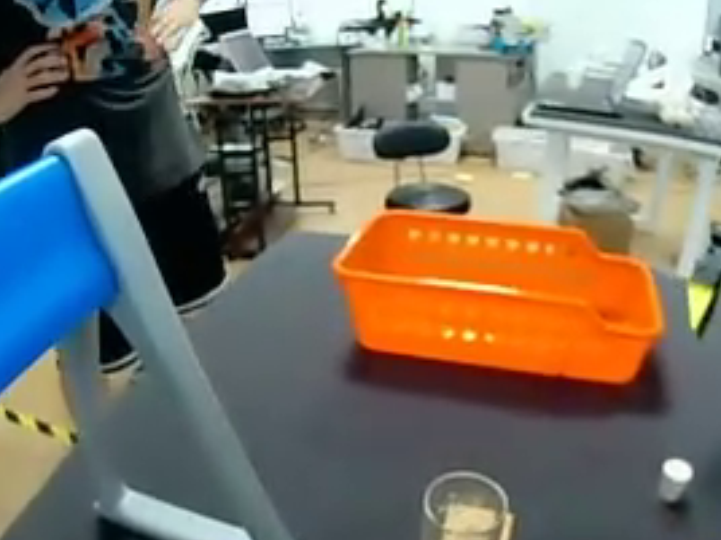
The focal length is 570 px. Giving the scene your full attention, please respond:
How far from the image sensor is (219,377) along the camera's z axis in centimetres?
51.5

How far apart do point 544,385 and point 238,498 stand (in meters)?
0.300

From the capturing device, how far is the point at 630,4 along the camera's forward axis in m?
4.272

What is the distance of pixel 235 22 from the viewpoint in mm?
5291

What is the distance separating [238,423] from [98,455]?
0.142 meters

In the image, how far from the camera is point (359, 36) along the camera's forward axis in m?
4.244

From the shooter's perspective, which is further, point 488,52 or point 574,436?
point 488,52

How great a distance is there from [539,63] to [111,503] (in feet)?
16.960

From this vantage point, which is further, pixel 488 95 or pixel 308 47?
pixel 308 47

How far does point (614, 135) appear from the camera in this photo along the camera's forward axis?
1.542 meters

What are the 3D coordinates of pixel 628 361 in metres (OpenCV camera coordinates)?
(0.233, 0.076, 0.455)

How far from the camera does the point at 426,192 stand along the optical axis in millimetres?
2163

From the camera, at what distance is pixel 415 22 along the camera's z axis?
436.1 centimetres

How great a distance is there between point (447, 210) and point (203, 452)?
180.7 cm

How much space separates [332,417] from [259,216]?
236.7 cm

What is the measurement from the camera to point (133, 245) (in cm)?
24.2

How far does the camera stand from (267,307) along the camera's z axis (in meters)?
0.623

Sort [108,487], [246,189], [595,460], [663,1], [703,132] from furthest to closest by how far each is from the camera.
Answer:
[663,1]
[246,189]
[703,132]
[595,460]
[108,487]

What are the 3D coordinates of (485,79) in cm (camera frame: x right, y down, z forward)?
(79.2, -129.6, 361.5)

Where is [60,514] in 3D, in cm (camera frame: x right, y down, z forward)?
(-23.9, 17.6, 36.9)

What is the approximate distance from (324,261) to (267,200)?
7.583ft

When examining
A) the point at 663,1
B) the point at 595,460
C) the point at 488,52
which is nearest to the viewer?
the point at 595,460
